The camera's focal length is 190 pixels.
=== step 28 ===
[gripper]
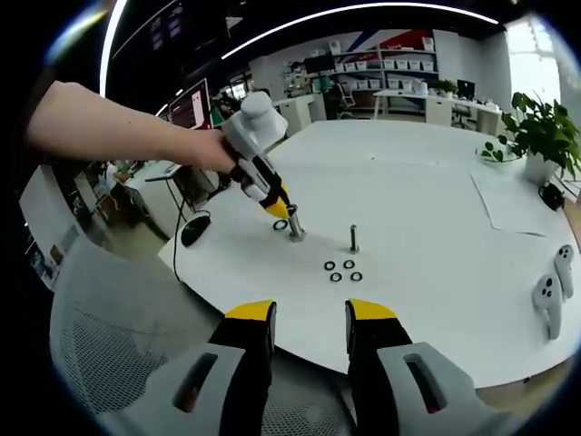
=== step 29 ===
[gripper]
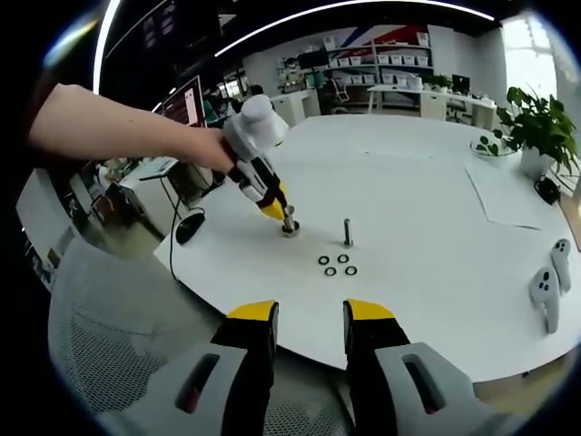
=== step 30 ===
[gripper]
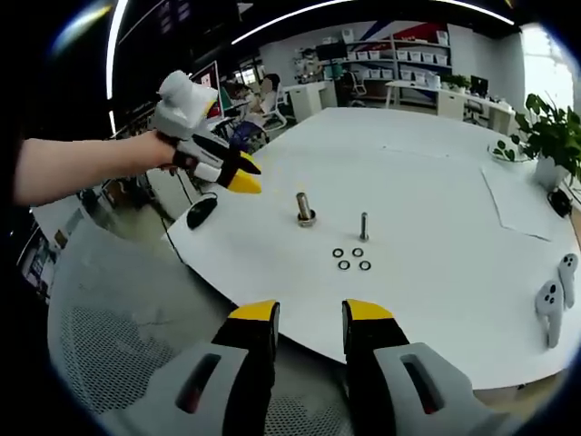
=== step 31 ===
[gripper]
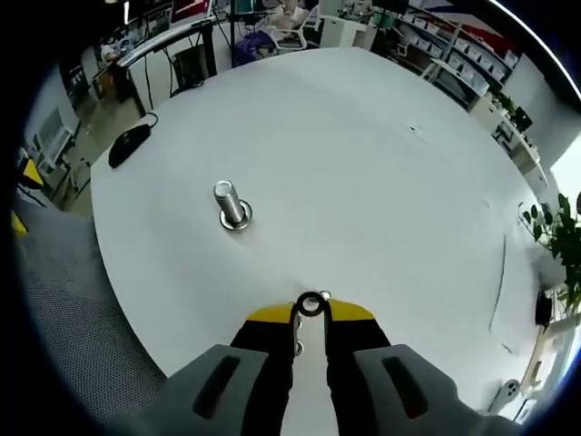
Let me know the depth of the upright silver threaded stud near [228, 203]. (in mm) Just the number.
161
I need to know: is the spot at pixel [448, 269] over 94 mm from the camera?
Yep.
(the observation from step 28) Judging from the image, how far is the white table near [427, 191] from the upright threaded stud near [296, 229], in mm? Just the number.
335
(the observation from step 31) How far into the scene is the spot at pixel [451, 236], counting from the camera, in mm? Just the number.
233
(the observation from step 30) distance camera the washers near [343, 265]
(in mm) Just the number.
293
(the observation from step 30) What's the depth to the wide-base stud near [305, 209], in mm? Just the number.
352
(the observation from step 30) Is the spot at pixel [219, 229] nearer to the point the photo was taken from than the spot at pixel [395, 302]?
Nope.
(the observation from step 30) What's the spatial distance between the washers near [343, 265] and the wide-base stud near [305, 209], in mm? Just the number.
124
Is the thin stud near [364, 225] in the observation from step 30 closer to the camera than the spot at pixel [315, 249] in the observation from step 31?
Nope.
